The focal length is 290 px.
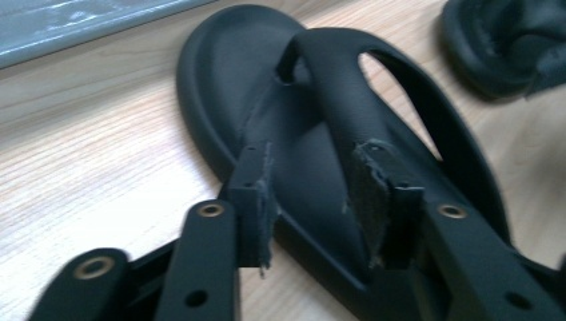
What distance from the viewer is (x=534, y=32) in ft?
0.804

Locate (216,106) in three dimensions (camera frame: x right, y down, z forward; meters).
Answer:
(-0.035, -0.029, 0.154)

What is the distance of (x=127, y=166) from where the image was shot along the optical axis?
0.144 m

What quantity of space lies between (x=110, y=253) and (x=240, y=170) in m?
0.038

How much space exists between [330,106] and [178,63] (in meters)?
0.092

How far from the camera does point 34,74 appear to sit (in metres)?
0.147

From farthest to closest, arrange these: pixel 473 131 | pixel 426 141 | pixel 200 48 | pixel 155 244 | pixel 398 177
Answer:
1. pixel 473 131
2. pixel 426 141
3. pixel 200 48
4. pixel 155 244
5. pixel 398 177

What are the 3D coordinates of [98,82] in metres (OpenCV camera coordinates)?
(-0.100, -0.042, 0.155)

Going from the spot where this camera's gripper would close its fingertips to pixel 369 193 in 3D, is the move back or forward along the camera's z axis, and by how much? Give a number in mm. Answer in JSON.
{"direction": "back", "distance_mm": 24}

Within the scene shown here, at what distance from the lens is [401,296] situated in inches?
4.64

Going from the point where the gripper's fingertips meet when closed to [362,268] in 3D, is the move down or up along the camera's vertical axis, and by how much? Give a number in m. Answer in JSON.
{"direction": "down", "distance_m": 0.047}

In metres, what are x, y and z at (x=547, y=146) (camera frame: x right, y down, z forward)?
(0.242, -0.013, 0.263)

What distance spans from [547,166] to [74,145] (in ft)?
1.155

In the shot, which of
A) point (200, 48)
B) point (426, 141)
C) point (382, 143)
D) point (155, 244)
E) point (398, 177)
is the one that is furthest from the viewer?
point (426, 141)

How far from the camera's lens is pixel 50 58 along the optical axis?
0.499 feet

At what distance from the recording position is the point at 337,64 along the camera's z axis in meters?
0.134

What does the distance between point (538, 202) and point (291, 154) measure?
0.711ft

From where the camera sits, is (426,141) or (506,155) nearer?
(426,141)

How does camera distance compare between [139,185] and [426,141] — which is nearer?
[139,185]

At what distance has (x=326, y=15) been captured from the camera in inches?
9.23

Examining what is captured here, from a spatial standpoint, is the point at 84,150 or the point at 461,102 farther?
the point at 461,102

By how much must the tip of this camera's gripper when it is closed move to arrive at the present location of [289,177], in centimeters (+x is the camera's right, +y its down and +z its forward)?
(-0.7, 0.6, 3.5)

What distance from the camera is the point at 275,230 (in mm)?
143

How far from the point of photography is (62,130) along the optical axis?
141mm

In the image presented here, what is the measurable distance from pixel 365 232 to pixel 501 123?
237 millimetres

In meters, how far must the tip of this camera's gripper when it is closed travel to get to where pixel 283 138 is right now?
0.050

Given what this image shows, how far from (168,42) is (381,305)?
0.612ft
